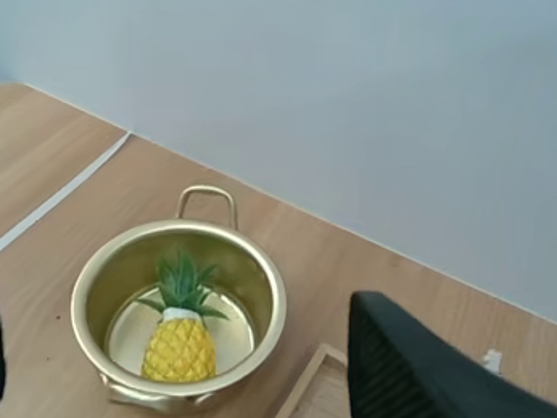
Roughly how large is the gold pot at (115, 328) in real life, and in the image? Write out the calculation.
True span ≈ 16.2 cm
Opposite edges: (93, 362), (267, 255)
Apparent span = sqrt((267 - 93)^2 + (362 - 255)^2) = 204 px
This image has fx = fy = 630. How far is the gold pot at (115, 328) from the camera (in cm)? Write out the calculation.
Distance from the camera = focal length * true span / apparent span = 630 * 16.2 / 204 = 50.0 cm
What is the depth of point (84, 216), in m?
0.650
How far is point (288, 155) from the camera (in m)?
0.634
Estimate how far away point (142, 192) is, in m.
0.683
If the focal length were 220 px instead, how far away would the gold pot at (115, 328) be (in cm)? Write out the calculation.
Distance from the camera = focal length * true span / apparent span = 220 * 16.2 / 204 = 17.5 cm
